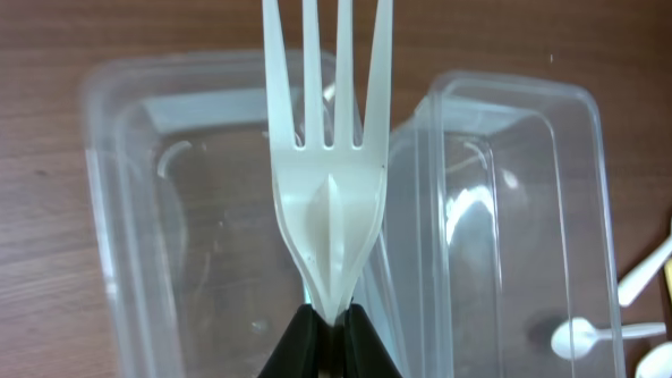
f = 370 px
> What distance separates the spot at pixel [393, 190] from the camera, in centimetres? Digits only.
30.7
> What distance separates the spot at pixel [163, 66] from the camera, in centimetres? Digits only.
27.2
> What distance separates the spot at pixel [525, 13] from the camera, in centimetres? Digits only.
37.4
> What distance separates the spot at pixel [639, 234] from the camera, in centimetres? Digits only.
38.1
> What distance separates the spot at pixel [222, 293] from the camera, in centimetres? Digits only.
26.3
> What distance separates the spot at pixel [390, 34] from the camera, in centimetres? Digits only.
31.9
> How far does the spot at pixel [512, 358] lie from the point of view of this shot, in centimetres? Digits only.
32.1
> The spot at pixel [222, 293] and the spot at pixel [512, 358]: distance, in centimetres? Digits only.
25.5
